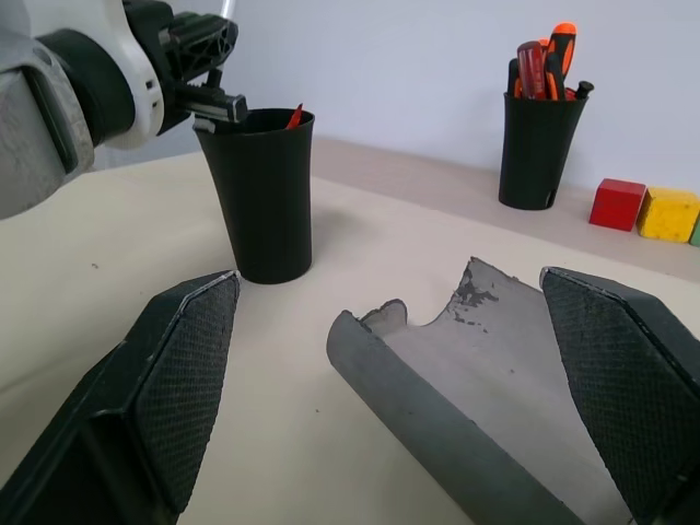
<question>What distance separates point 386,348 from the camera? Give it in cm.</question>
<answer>~20.8 centimetres</answer>
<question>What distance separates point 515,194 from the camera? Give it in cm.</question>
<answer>~46.1 centimetres</answer>
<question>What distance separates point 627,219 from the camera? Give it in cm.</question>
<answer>~41.1 centimetres</answer>
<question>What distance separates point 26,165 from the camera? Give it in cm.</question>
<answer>~16.3 centimetres</answer>
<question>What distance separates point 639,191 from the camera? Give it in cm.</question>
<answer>~40.8 centimetres</answer>
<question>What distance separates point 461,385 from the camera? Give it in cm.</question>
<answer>~23.0 centimetres</answer>
